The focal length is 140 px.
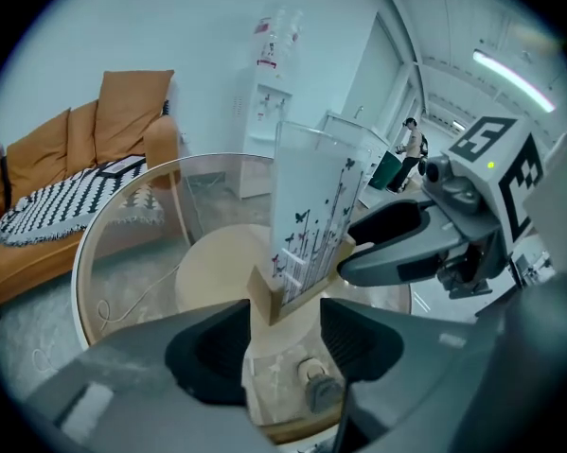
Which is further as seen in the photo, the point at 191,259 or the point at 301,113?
the point at 301,113

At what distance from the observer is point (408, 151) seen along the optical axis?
8.988ft

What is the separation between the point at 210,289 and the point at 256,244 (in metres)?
0.211

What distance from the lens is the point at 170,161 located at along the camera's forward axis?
0.307 m

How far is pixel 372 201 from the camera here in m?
1.694

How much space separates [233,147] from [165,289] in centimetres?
87.4

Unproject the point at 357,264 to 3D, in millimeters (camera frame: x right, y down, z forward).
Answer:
(61, 31, 108)

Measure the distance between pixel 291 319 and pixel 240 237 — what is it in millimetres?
312

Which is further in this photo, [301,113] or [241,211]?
[301,113]

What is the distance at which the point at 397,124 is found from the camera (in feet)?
7.264

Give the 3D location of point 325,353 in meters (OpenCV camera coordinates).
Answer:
(0.160, 0.487, 0.429)

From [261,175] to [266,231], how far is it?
209 millimetres

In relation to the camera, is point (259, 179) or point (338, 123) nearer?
point (259, 179)

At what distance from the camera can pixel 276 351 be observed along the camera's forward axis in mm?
278

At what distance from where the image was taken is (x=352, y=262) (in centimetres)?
11.4

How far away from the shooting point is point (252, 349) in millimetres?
269

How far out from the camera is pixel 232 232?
0.504 meters
